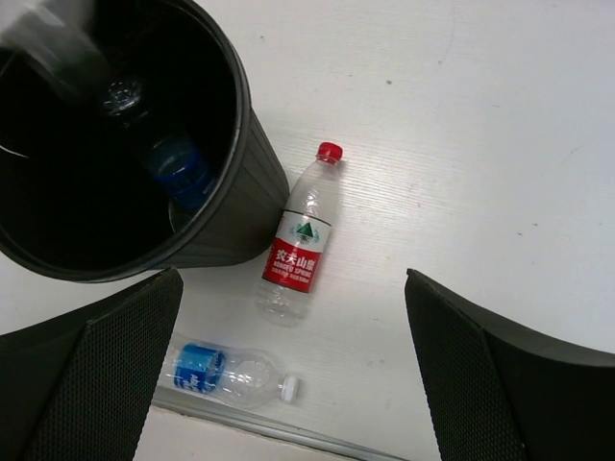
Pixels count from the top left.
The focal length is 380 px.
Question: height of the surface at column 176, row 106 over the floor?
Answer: 5.9 inches.

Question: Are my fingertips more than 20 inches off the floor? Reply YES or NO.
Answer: NO.

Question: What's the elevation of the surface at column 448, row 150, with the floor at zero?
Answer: 0.0 inches.

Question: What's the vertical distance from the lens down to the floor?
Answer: 19.7 inches.

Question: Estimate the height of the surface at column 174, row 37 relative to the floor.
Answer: 8.7 inches.

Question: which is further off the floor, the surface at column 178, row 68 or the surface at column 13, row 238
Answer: The surface at column 13, row 238.

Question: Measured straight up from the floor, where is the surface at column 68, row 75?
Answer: 8.8 inches.

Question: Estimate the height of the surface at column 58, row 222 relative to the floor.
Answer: 8.1 inches.

